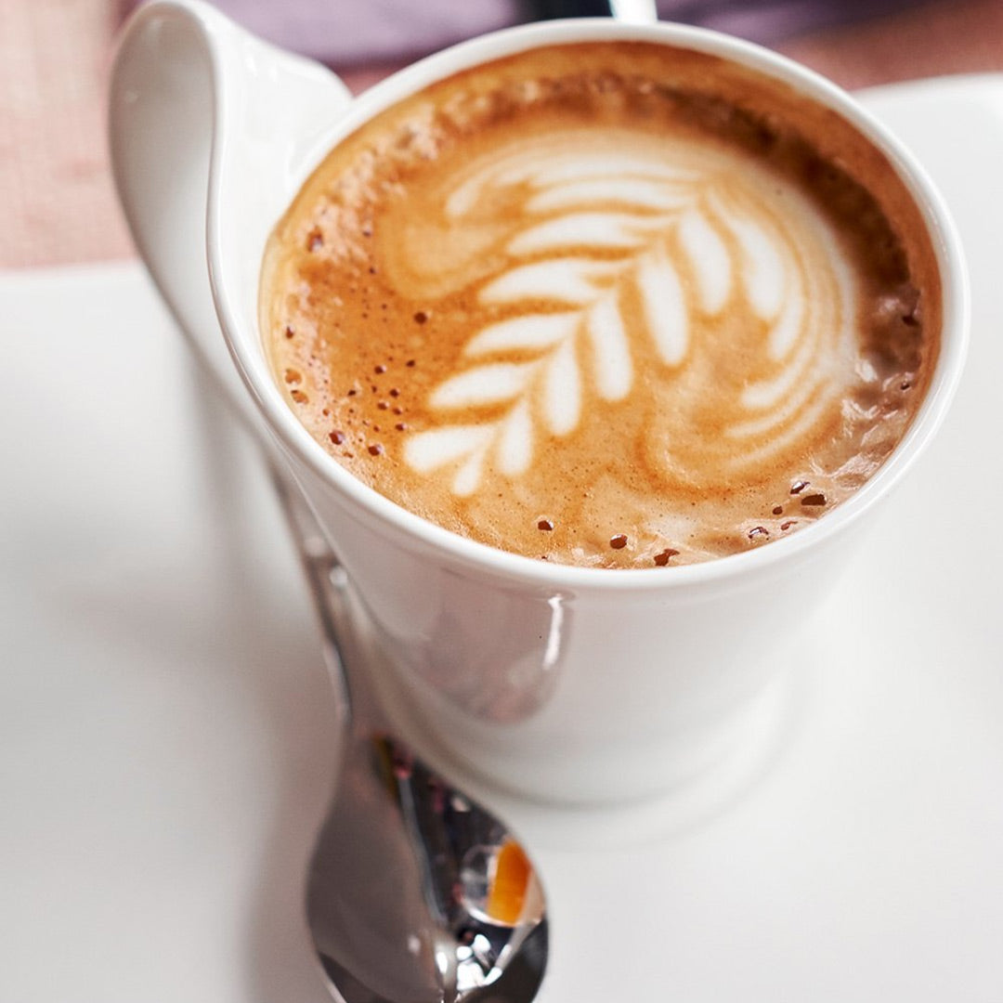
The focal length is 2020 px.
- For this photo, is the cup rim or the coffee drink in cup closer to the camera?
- The cup rim.
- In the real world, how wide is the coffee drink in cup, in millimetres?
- About 83 millimetres.
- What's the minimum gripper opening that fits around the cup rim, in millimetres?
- About 79 millimetres.
